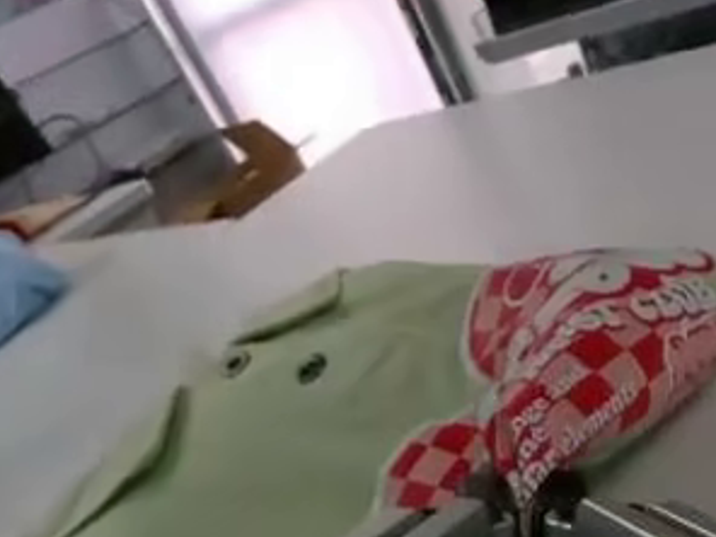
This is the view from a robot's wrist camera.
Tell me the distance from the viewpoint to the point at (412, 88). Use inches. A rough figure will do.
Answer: Around 98 inches.
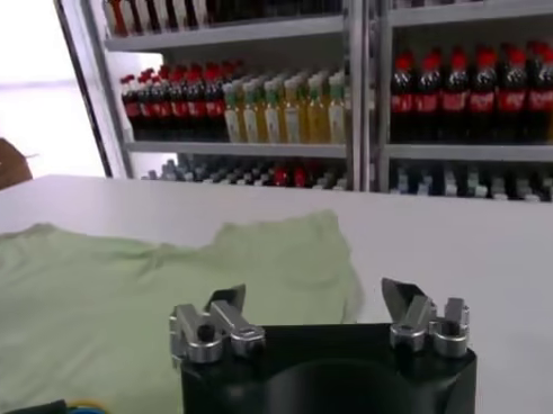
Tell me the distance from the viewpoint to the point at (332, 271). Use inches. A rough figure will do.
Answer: Around 17 inches.
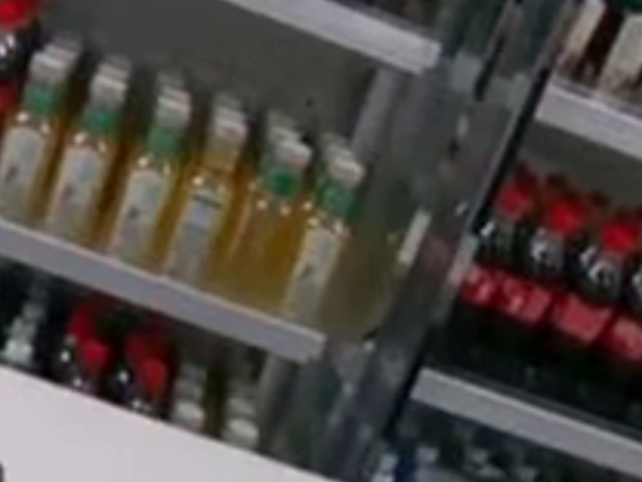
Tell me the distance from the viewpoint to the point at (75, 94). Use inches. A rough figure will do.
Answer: Around 46 inches.
